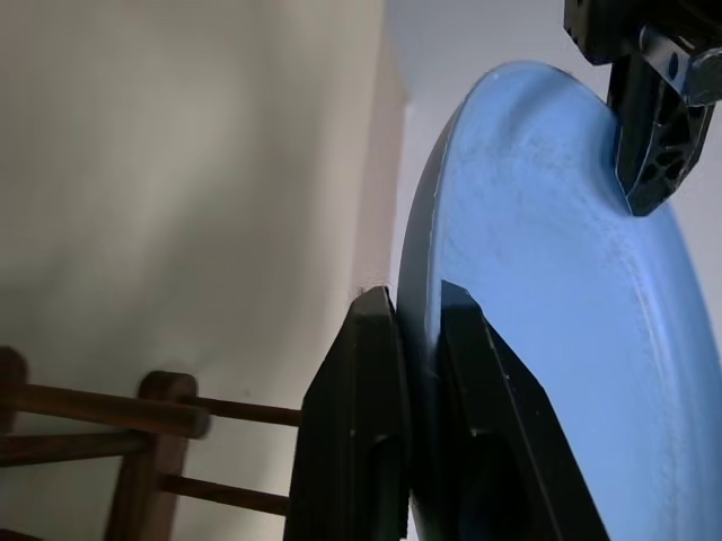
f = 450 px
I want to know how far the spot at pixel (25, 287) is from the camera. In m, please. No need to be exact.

0.15 m

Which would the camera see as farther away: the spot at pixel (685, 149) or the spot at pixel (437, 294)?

The spot at pixel (685, 149)

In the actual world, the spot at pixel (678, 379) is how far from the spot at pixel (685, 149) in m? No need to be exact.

0.10 m

